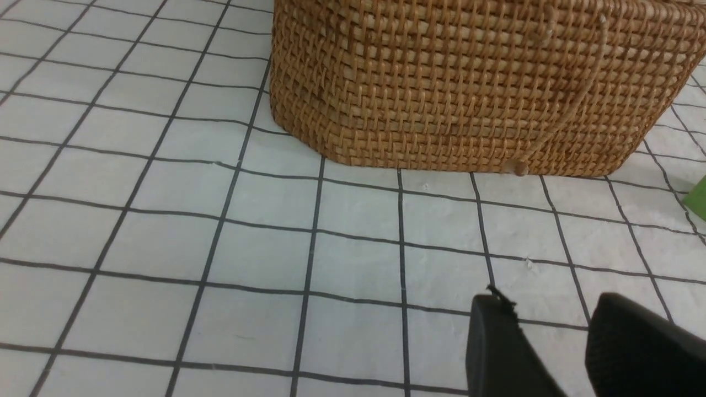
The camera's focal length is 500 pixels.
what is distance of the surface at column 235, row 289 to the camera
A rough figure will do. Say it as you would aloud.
two hundred thirty-five millimetres
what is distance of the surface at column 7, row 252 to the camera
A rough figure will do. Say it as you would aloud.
two hundred twenty-nine millimetres
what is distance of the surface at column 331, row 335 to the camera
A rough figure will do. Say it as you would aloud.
two hundred twenty-seven millimetres
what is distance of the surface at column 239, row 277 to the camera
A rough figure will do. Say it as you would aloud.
two hundred forty millimetres
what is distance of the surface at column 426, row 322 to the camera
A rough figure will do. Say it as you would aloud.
two hundred thirty-nine millimetres
